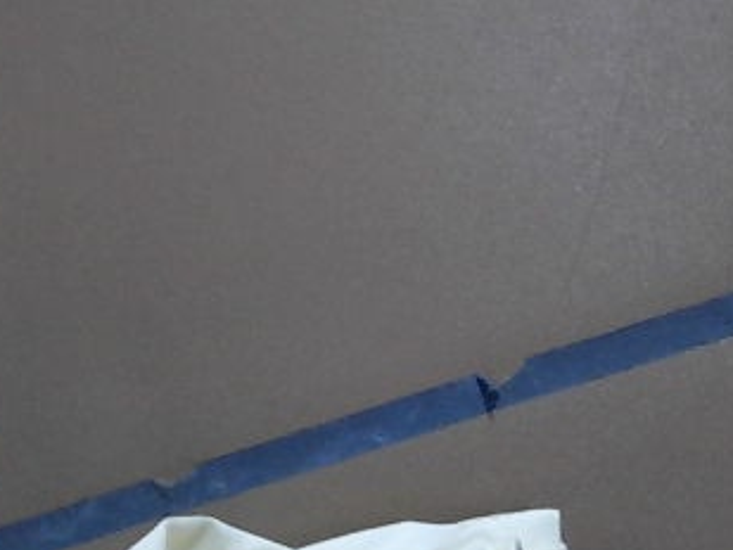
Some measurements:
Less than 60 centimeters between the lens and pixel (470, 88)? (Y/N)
Y.
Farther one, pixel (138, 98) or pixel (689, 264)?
Pixel (138, 98) is the more distant one.
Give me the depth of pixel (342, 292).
It's 26.6 centimeters away.
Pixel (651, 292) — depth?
Roughly 25.2 centimeters from the viewpoint.
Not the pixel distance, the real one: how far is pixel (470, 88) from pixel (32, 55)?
Somewhere around 12.5 centimeters.
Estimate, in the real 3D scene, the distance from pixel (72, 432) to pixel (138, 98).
Estimated: 9.5 centimeters.
